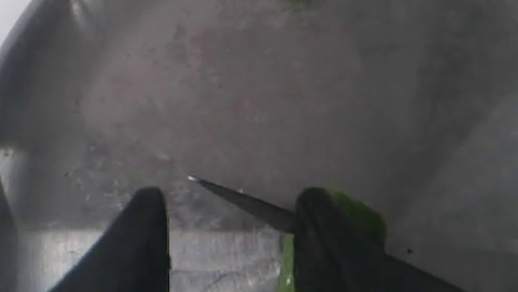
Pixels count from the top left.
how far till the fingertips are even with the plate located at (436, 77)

8.1 centimeters.

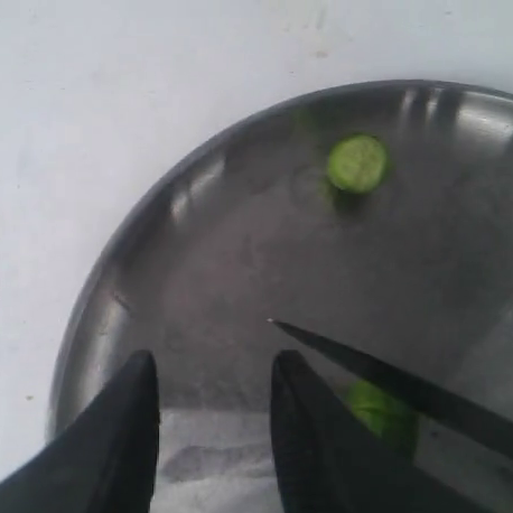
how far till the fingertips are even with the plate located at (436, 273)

9.3 centimeters.

